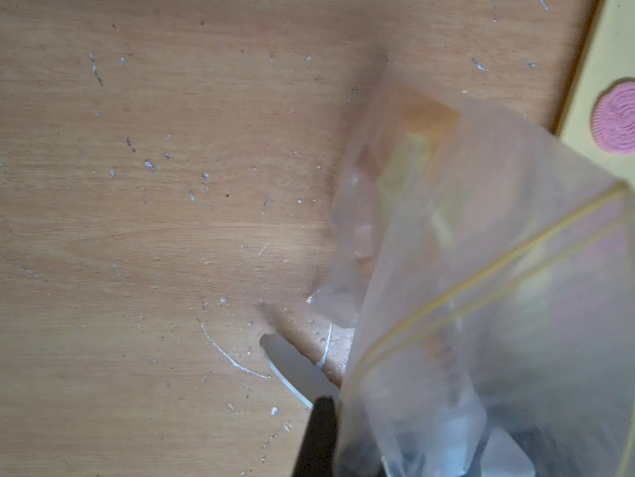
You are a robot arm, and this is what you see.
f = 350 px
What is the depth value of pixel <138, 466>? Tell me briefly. 11.6in from the camera.
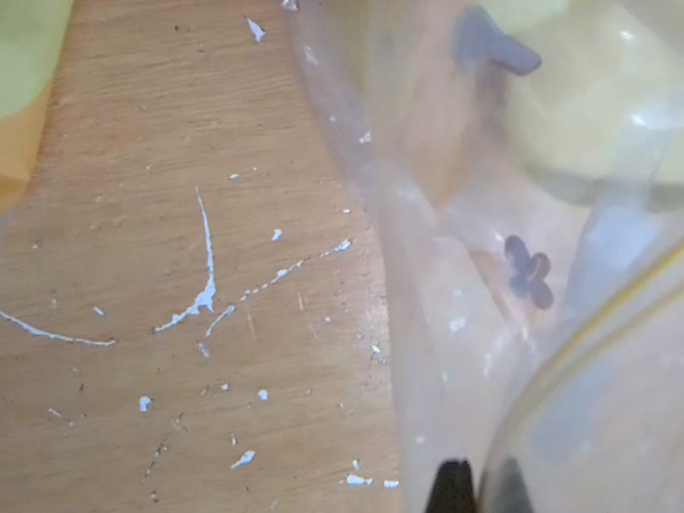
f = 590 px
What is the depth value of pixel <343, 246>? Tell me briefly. 9.1in from the camera.
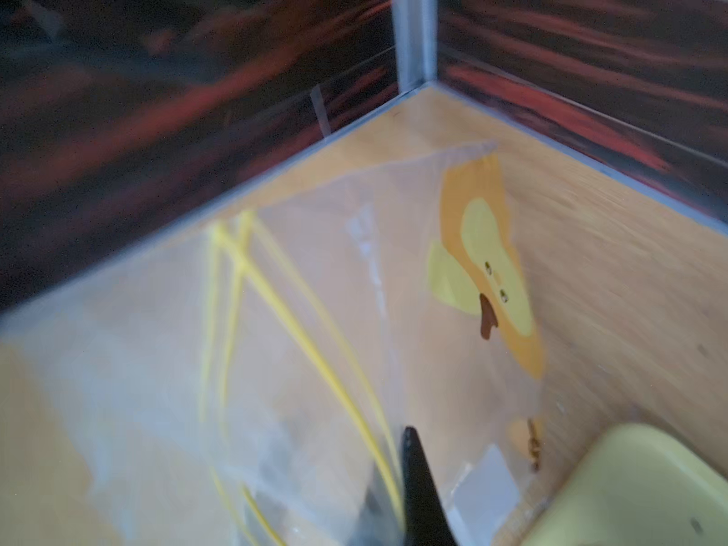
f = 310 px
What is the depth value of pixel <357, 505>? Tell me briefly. 8.9in from the camera.
